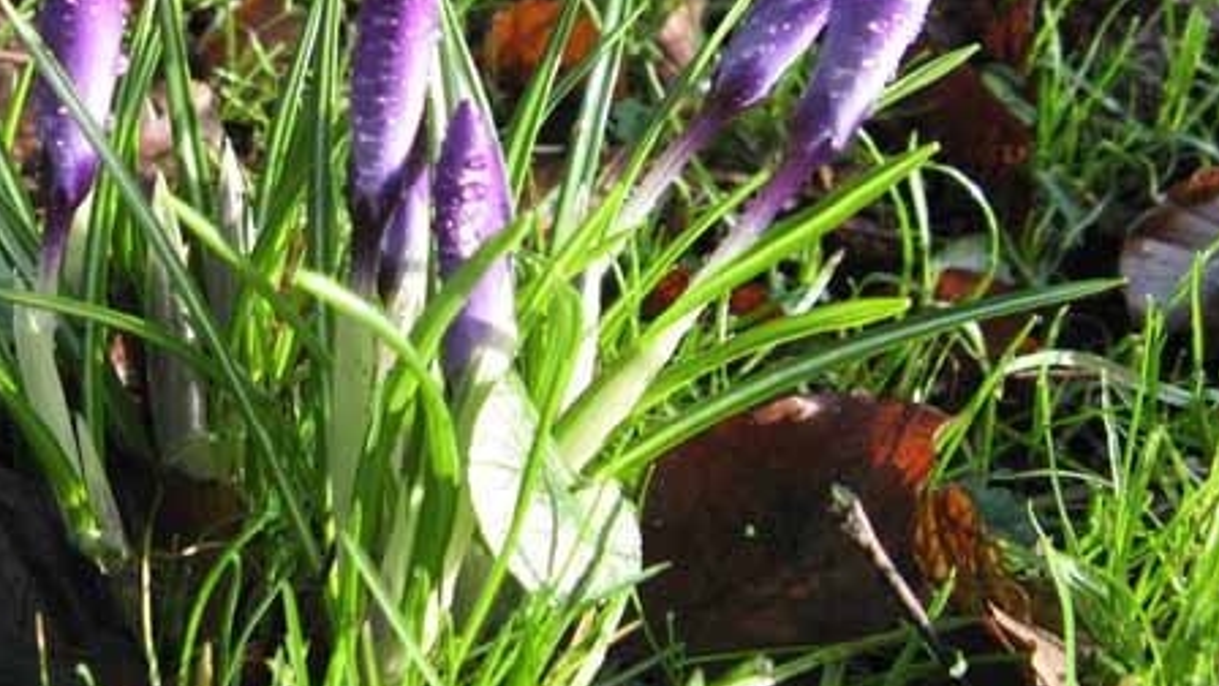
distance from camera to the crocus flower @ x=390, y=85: 0.244 m
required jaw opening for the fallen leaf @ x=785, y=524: 0.044 m
